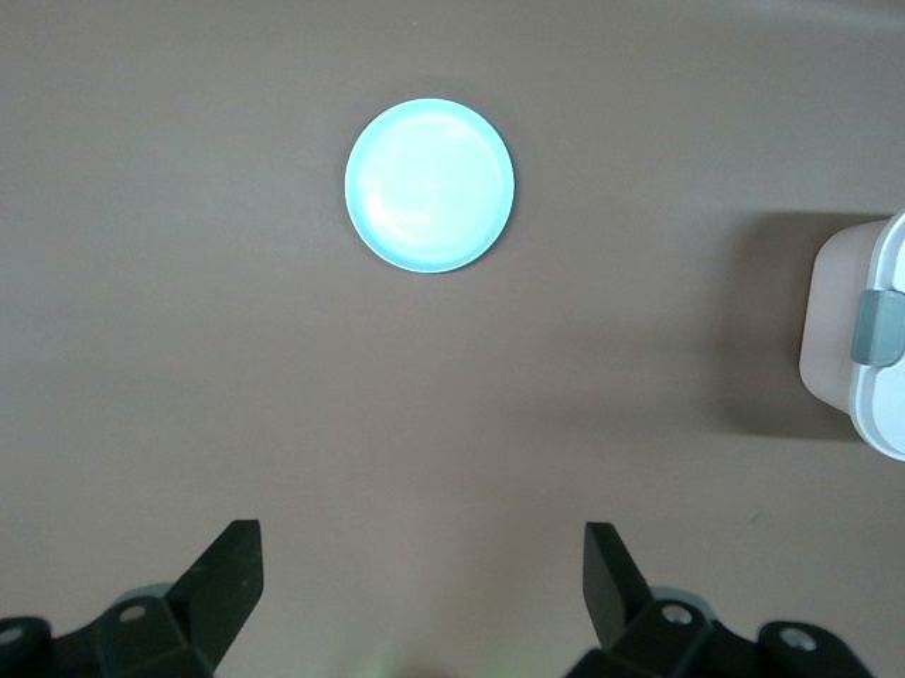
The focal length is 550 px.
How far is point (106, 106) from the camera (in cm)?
61.9
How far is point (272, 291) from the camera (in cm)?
64.2
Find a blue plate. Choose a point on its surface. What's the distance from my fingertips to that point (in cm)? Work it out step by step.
Where the fingertips would meet: at (422, 552), depth ~ 16.4 cm
Blue plate: at (429, 170), depth ~ 60.5 cm
Forward = object depth - fingertip depth = 60.5 - 16.4 = 44.1 cm
Right of the fingertips ~ -2.0 cm
Down from the fingertips ~ -25.6 cm
Straight-line distance = sqrt(forward**2 + right**2 + down**2) = sqrt(44.1**2 + (-2.0)**2 + (-25.6)**2) = 51.0 cm
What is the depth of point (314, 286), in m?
0.639
